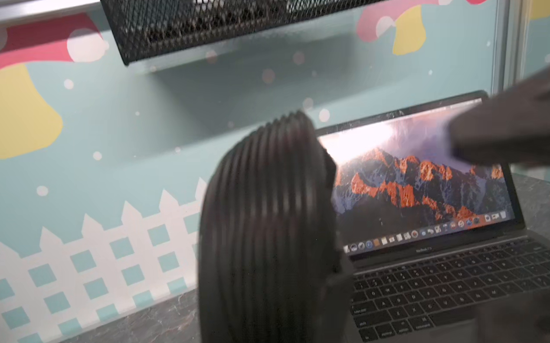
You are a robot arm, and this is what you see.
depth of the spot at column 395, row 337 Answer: 31.3 centimetres
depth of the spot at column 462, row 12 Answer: 58.2 centimetres
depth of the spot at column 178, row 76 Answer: 44.1 centimetres
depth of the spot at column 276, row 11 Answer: 29.9 centimetres
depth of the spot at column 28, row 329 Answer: 42.7 centimetres
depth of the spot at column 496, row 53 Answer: 62.2 centimetres
